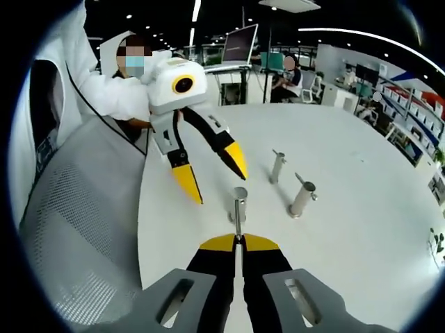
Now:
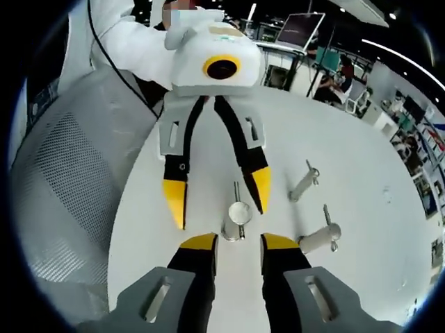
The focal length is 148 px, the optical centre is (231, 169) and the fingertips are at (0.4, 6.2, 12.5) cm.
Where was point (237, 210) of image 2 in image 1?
[235, 191]
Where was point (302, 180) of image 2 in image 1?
[274, 165]
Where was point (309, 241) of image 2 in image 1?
[297, 204]
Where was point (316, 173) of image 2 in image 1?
[282, 155]
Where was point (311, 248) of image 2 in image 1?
[301, 209]
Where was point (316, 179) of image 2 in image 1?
[283, 159]
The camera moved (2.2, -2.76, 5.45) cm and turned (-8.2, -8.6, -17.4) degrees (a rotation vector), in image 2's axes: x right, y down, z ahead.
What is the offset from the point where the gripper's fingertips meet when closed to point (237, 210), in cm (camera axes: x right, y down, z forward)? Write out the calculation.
Same point in image 1: (235, 191)
Lens distortion: small
Corrected for the turn = (235, 191) rotated by (8.2, 8.6, 17.4) degrees = (253, 174)
Shift in y = 174 - 210 = -36 px
Pixels from centre = 174 - 169 = 5 px
Depth = (focal length · move down - pixels from centre · move ahead) / shift = (148 · (-2.76) - 5 · 5.45) / (-36) = (-408.48 - 27.25) / (-36) = -435.73 / (-36) = 12.1 cm
Right of the camera = (x - centre x) · depth / focal length = (237 - 231) · 12.1 / 148 = 0.5 cm
Down from the camera = (y - centre y) · depth / focal length = (210 - 169) · 12.1 / 148 = 3.4 cm
From the fingertips = (right, down, depth) - fingertips = (0.5, 3.4, 12.1) - (0.4, 6.2, 12.5) = (0.1, -2.8, -0.4) cm
Between the fingers? no
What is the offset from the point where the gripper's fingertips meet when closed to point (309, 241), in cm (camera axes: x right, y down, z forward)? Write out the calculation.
Same point in image 1: (297, 204)
Lens distortion: too large to triangulate
Estimated depth ≈ 13.8 cm
Right of the camera ≈ 9.0 cm
Down from the camera ≈ 8.3 cm
From the fingertips = (right, down, depth) - fingertips = (9.0, 8.3, 13.8) - (0.4, 6.2, 12.5) = (8.6, 2.1, 1.3) cm
Between the fingers? no
